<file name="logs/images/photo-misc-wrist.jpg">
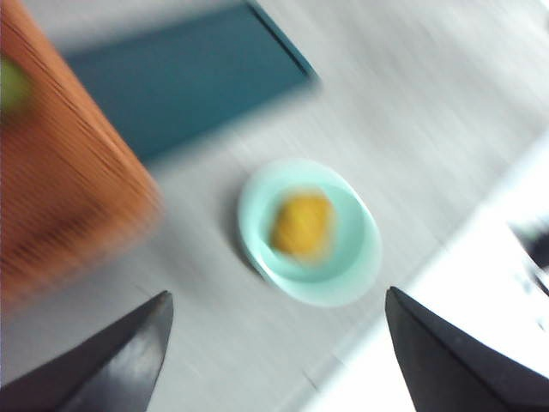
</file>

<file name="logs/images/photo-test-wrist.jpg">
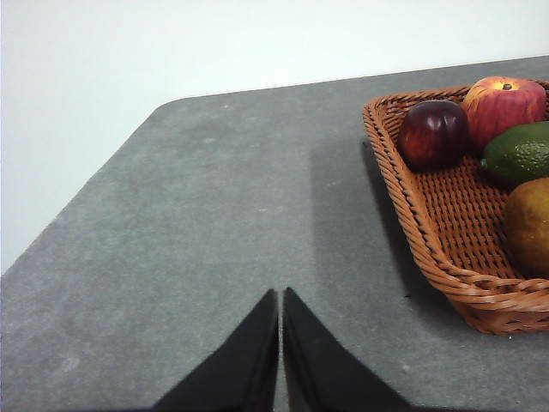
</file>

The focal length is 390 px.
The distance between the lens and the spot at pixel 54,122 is 29.6 inches.
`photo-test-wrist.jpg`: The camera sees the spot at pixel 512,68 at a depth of 24.7 inches.
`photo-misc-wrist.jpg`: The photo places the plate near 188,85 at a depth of 16.0 inches.
